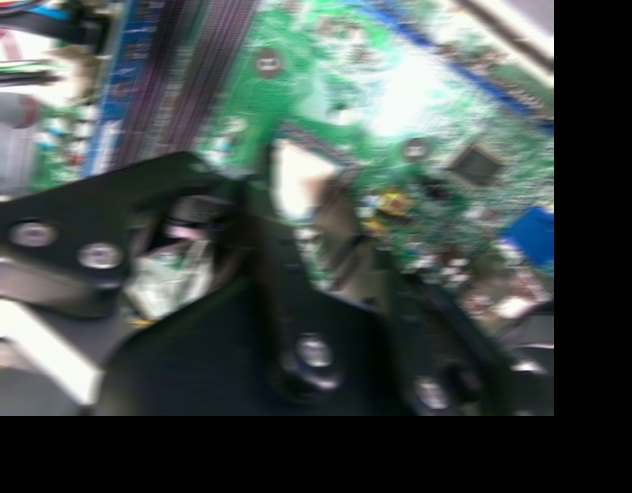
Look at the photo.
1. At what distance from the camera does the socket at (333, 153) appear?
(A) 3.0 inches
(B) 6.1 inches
B
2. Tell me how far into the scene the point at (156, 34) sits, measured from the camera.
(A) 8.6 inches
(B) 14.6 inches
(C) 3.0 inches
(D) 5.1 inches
D
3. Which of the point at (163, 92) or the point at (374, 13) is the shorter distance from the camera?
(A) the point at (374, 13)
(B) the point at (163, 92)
A
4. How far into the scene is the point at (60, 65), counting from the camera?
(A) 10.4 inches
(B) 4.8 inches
B
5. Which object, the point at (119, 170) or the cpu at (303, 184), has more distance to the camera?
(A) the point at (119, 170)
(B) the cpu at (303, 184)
B
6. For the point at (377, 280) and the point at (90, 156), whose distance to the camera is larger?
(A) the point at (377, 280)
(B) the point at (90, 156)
B
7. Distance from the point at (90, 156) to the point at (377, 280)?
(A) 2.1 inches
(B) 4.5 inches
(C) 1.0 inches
B
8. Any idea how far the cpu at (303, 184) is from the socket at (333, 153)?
0.8 inches.
